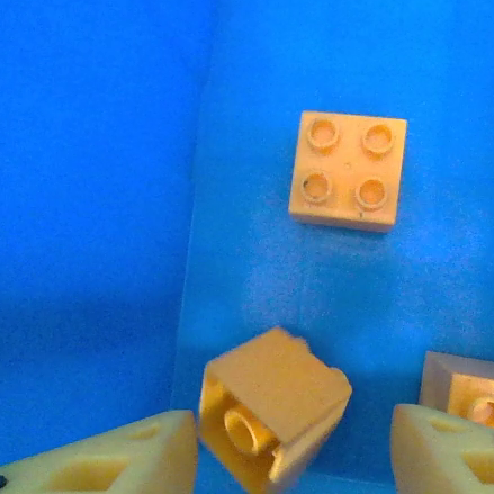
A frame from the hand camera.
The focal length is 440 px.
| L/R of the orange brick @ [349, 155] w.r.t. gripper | right |
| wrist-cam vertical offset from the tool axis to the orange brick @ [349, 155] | up: 4.5 cm |
